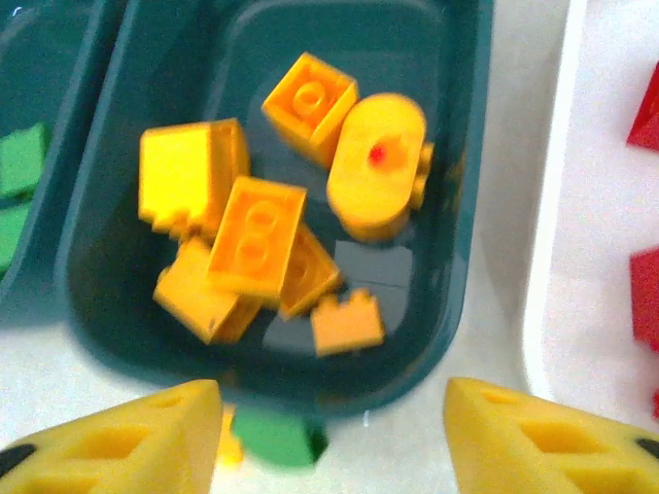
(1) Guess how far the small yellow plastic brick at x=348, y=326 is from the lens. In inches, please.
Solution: 7.3 in
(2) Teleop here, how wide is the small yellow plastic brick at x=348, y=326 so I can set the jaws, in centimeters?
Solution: 2.2 cm
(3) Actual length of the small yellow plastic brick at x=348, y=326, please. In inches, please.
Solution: 1.3 in
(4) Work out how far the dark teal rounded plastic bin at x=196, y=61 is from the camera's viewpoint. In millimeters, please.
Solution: 232 mm
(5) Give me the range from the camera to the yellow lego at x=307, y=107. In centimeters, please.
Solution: 18.9 cm
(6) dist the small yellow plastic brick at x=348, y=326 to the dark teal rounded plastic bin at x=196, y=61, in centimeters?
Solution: 17.4 cm
